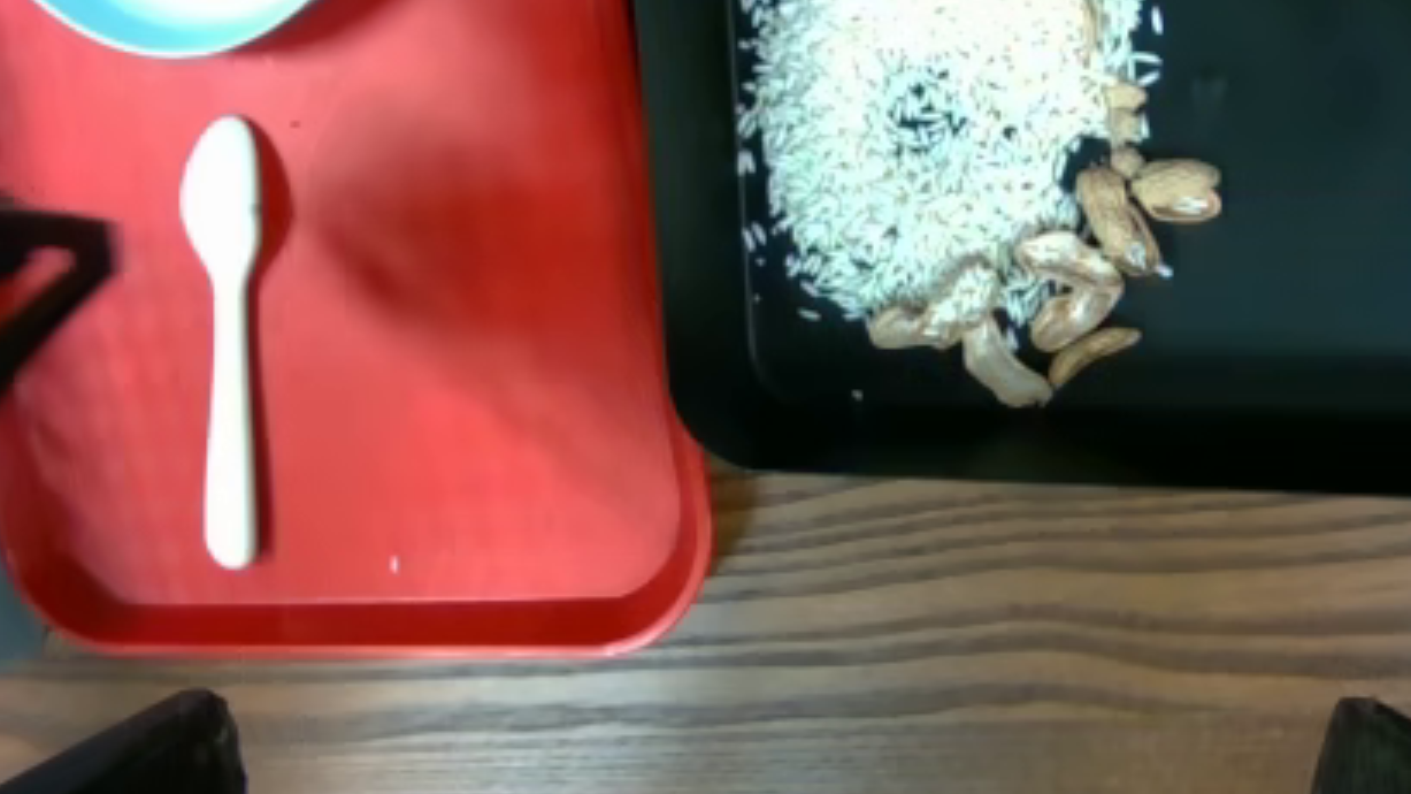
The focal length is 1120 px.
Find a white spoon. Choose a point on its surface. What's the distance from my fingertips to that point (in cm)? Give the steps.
Where the fingertips would meet: at (773, 751), depth ≈ 9.5 cm
White spoon: at (222, 208), depth ≈ 36.6 cm
Forward = object depth − fingertip depth = 36.6 − 9.5 = 27.1 cm
Right of the fingertips ≈ -18.2 cm
Down from the fingertips ≈ -7.8 cm
Distance = √(forward² + right² + down²) = √(27.1² + (-18.2)² + (-7.8)²) = 33.6 cm
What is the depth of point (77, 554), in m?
0.432
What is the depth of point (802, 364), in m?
0.321
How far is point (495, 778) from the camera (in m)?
0.395
